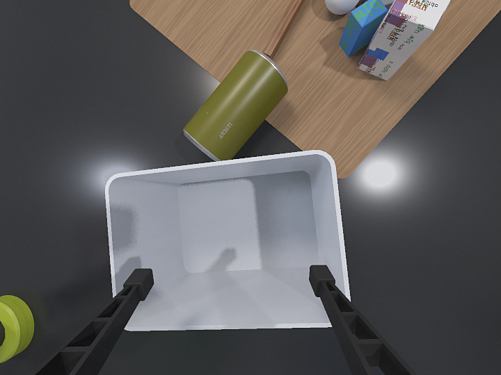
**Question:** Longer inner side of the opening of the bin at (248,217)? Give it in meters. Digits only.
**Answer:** 0.179

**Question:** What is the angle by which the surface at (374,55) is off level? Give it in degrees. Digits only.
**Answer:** 90

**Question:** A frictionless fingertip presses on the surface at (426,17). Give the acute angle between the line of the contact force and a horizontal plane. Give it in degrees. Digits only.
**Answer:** 90

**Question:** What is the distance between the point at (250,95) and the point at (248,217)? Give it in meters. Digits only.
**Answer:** 0.149

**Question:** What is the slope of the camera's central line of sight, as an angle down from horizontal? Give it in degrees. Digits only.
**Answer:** 82

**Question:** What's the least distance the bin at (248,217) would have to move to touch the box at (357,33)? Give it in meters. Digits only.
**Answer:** 0.151

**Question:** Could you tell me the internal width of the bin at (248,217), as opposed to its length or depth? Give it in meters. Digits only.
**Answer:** 0.122

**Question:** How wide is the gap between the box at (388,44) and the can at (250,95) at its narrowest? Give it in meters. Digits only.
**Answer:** 0.092

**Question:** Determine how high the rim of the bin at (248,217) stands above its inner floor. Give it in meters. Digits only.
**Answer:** 0.128

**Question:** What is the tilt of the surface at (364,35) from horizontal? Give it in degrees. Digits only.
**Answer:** 90

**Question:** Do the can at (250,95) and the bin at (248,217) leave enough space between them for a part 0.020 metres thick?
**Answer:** Nope

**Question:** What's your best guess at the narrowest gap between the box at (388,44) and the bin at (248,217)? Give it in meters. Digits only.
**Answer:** 0.141

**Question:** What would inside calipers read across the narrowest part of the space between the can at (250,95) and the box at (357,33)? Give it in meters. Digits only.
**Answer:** 0.089

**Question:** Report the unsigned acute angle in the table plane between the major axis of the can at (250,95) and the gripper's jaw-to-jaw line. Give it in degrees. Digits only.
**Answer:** 48

